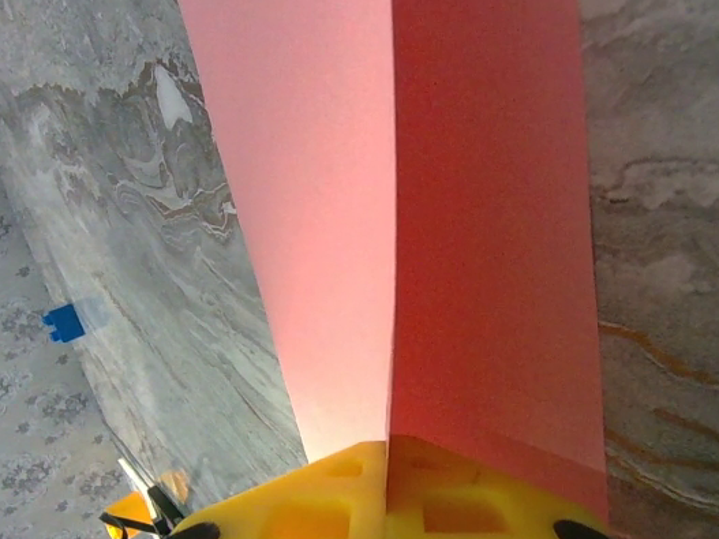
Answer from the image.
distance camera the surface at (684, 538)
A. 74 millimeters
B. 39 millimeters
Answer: A.
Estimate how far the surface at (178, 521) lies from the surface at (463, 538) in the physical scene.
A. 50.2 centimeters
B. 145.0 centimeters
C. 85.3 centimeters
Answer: A.
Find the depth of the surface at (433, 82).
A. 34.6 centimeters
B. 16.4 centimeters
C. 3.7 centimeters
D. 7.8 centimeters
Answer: D.
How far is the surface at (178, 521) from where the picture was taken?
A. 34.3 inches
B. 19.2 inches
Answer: B.
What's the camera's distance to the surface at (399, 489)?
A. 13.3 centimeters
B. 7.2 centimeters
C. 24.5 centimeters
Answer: B.
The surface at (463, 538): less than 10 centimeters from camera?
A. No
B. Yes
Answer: B.
